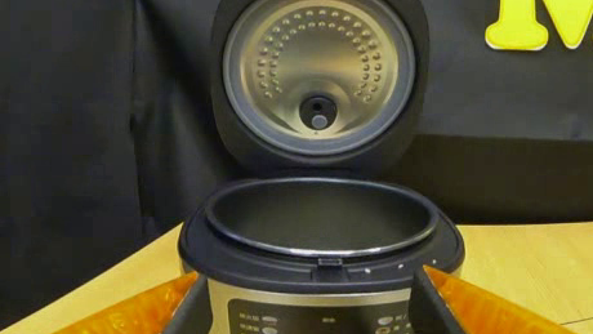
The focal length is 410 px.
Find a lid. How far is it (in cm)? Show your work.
Pixel: (322, 23)
Opposite edges: (220, 65), (426, 69)
Size in the image = √((426 - 220)² + (69 - 65)²) = 206 px
True size ≈ 19.6 cm
Depth = focal length · true size / size in the image = 410 · 19.6 / 206 = 39.0 cm
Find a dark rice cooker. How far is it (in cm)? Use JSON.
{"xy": [311, 75], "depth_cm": 39.5}
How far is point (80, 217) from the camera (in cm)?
69.9
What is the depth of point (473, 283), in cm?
43.9
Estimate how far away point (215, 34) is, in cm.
36.4
